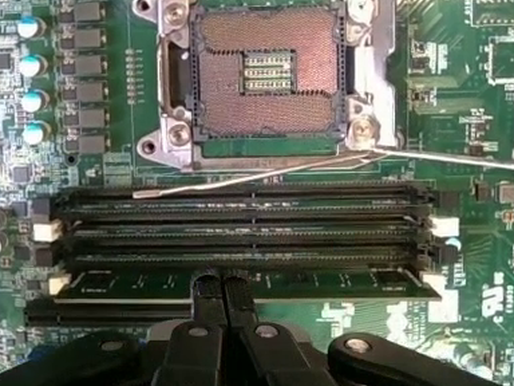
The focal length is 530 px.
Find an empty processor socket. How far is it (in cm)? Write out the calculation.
Pixel: (264, 70)
Opposite edges: (192, 74), (341, 69)
Apparent span = sqrt((341 - 192)^2 + (74 - 69)^2) = 149 px
Real span: about 5.7 cm
Distance = focal length * real span / apparent span = 530 * 5.7 / 149 = 20.3 cm
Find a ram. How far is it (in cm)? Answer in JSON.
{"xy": [317, 279], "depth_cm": 19.3}
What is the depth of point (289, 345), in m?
0.103
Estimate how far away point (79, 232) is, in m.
0.214
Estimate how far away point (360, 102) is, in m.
0.201
